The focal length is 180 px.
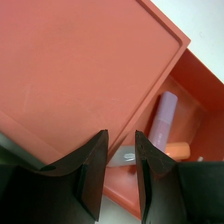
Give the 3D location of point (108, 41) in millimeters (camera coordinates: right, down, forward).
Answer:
(-3, -63, 164)

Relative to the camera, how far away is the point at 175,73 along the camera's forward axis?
0.246 metres

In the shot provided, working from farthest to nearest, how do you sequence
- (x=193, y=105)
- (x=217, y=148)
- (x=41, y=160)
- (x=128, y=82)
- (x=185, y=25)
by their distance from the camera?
1. (x=185, y=25)
2. (x=193, y=105)
3. (x=217, y=148)
4. (x=128, y=82)
5. (x=41, y=160)

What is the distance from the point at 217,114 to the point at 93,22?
20.9 cm

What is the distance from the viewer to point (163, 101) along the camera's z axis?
0.236 metres

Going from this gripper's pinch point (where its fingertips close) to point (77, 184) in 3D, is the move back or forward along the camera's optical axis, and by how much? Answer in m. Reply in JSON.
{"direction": "back", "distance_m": 0.085}

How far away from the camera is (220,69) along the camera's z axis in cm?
29.6

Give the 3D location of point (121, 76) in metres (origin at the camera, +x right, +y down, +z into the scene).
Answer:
(0.009, -0.032, 0.162)

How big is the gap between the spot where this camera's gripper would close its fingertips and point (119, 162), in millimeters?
73

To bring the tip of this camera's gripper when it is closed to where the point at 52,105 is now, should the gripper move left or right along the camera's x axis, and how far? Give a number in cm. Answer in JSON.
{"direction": "left", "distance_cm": 5.1}

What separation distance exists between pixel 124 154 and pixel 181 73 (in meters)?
0.132

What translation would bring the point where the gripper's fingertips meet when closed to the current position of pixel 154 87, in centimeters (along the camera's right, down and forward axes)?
(3.3, -4.2, 1.8)

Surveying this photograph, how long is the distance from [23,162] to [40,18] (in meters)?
0.139

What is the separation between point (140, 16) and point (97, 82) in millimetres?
83

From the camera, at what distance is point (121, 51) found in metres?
0.166

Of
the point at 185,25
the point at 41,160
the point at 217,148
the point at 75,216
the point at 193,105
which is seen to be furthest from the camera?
the point at 185,25

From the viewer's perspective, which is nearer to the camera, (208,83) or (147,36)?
(147,36)

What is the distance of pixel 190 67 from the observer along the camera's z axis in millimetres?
222

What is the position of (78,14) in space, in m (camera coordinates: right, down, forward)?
(-0.029, -0.084, 0.160)

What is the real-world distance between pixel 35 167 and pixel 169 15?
28.7 centimetres

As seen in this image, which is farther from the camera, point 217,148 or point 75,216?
point 217,148

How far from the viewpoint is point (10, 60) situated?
0.139 metres

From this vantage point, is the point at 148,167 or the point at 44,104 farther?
the point at 44,104

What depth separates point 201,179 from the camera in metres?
0.031

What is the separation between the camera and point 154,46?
176mm

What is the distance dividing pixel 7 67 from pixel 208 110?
25.8 cm

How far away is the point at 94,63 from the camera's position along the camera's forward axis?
15.7 centimetres
